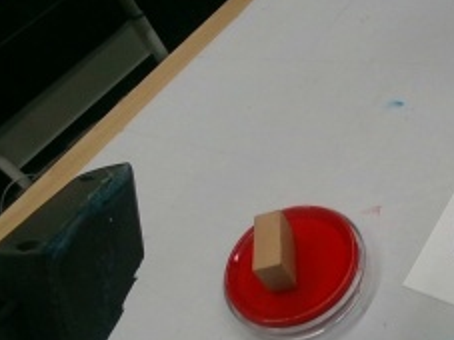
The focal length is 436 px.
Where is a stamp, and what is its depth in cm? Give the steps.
Pixel: (275, 250)
Edges: (274, 210), (274, 290)
Span in the image = 290 - 210 = 80 px
Physical span ~ 4.1 cm
Distance = focal length * physical span / span in the image = 436 * 4.1 / 80 = 22.3 cm
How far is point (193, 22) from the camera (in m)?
1.812
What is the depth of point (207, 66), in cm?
45.4
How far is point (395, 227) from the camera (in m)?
0.240
